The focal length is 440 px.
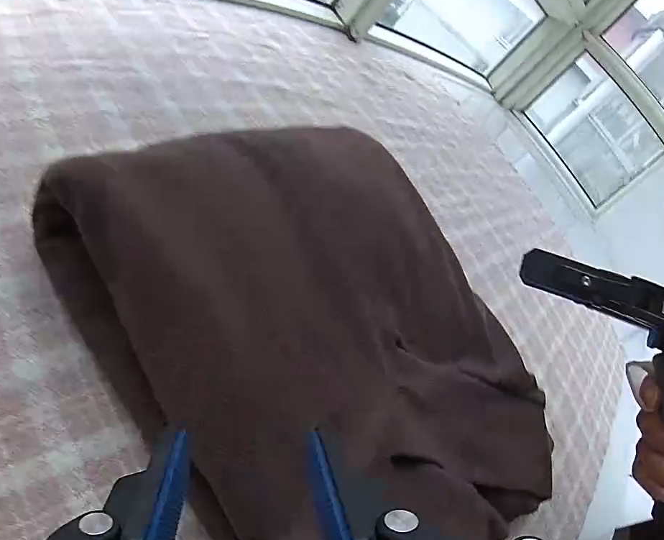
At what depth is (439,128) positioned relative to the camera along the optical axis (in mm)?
587

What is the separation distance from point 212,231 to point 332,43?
0.480m

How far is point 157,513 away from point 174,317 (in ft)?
0.308

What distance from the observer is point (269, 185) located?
21.1 cm

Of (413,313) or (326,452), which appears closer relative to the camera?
(326,452)

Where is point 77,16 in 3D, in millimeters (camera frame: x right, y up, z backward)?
(-199, 224, -286)

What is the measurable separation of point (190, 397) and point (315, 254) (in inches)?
3.58

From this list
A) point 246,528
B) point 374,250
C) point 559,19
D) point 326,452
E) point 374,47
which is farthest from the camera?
point 559,19

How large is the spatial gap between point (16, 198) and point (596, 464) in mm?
547

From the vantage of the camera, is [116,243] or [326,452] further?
[116,243]

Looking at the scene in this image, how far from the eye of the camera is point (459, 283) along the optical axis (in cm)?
27.4

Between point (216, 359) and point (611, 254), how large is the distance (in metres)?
1.206

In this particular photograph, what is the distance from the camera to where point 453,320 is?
0.854 ft

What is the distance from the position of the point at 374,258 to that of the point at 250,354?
10.0 cm

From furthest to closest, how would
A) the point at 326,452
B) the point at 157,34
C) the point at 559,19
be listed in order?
the point at 559,19, the point at 157,34, the point at 326,452

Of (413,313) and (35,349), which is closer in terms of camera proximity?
(35,349)

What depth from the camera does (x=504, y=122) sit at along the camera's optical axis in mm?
960

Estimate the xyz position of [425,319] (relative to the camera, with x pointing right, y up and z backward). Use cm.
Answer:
(5.4, -2.7, -25.0)

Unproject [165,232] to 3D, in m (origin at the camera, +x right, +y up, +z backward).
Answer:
(-0.064, 0.015, -0.164)

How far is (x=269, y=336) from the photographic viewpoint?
0.570ft

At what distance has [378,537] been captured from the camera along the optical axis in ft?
0.231

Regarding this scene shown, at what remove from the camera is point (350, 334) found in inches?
8.09

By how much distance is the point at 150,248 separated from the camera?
0.518 feet
